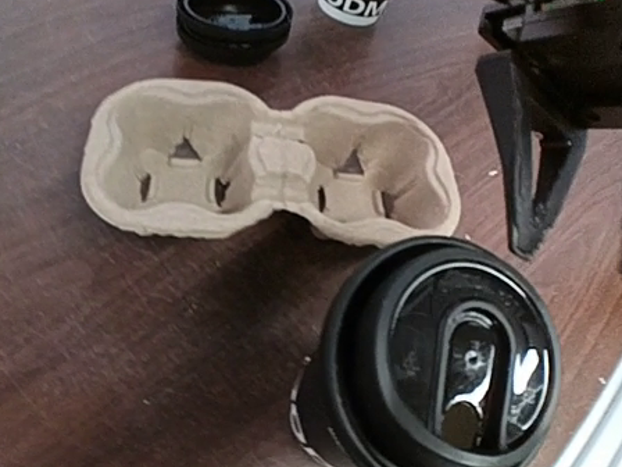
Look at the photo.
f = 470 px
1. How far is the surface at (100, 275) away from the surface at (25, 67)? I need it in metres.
0.194 m
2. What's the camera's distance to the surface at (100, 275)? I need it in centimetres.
23.9 cm
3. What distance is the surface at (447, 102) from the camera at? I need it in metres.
0.393 m
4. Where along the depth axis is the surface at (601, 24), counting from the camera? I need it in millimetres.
127 mm
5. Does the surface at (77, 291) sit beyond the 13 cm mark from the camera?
yes
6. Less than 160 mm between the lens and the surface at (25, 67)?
no
